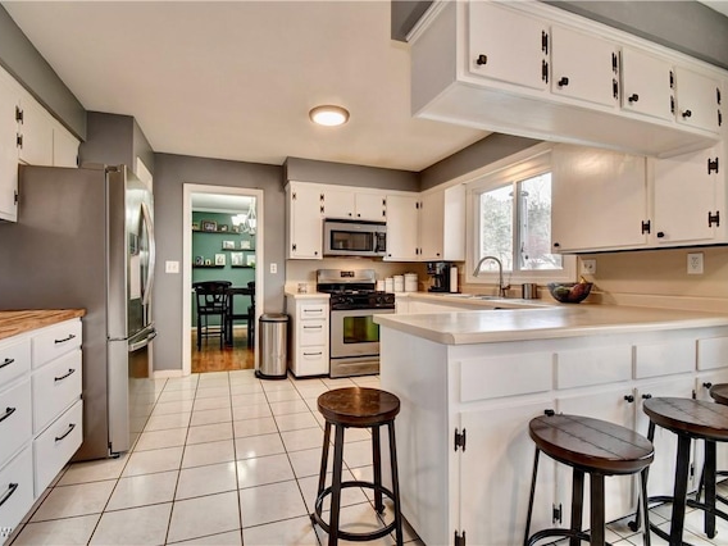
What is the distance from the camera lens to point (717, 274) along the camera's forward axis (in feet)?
6.98

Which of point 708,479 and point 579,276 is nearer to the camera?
point 708,479

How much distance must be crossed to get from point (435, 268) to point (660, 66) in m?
2.75

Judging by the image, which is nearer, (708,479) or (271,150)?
(708,479)

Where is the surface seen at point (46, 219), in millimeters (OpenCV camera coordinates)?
(-1804, -302, 2023)

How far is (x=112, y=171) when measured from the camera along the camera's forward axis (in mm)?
2154

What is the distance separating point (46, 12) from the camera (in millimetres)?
1821

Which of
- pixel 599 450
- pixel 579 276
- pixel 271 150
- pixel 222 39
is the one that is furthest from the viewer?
pixel 271 150

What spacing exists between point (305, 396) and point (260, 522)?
5.76ft

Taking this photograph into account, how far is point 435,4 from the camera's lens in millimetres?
1399

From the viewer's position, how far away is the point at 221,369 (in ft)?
14.2

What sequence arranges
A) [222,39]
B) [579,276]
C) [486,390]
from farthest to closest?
[579,276] → [222,39] → [486,390]

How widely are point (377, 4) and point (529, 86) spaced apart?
924 mm

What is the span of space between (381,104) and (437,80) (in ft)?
5.16

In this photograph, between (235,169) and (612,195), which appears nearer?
(612,195)

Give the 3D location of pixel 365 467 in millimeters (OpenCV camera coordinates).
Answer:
(8, 1136, 2158)

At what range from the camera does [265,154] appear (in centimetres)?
403

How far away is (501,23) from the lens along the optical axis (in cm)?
139

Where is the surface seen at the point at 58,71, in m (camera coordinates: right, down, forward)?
(-1.99, -1.32, 2.32)

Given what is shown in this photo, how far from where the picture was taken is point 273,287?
440 centimetres

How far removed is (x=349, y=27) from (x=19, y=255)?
221 cm

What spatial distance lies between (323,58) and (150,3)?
0.94 m

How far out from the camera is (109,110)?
2.90m
